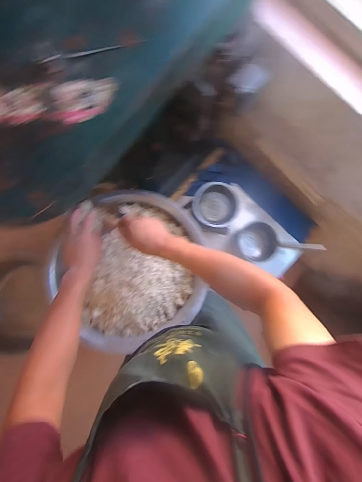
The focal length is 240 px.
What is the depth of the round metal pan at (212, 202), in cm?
99.4
